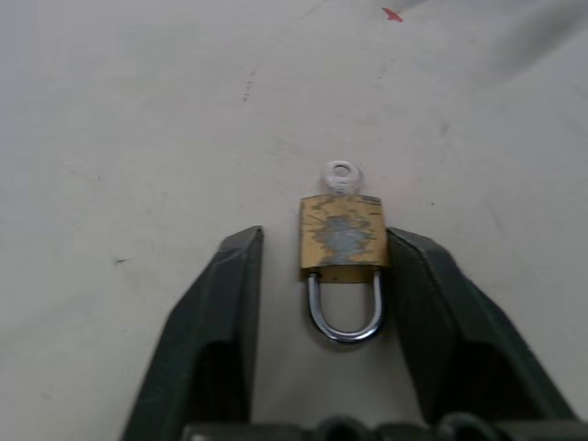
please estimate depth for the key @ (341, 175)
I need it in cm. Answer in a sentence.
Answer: The key @ (341, 175) has a depth from the camera of 11.4 cm.
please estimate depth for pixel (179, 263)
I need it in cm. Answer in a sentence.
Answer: Pixel (179, 263) has a depth from the camera of 10.2 cm.
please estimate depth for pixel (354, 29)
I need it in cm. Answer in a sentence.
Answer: Pixel (354, 29) has a depth from the camera of 17.2 cm.
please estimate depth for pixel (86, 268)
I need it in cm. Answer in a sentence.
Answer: Pixel (86, 268) has a depth from the camera of 10.1 cm.
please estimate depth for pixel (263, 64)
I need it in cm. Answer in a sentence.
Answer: Pixel (263, 64) has a depth from the camera of 15.6 cm.
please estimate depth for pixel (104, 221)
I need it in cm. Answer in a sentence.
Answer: Pixel (104, 221) has a depth from the camera of 11.0 cm.
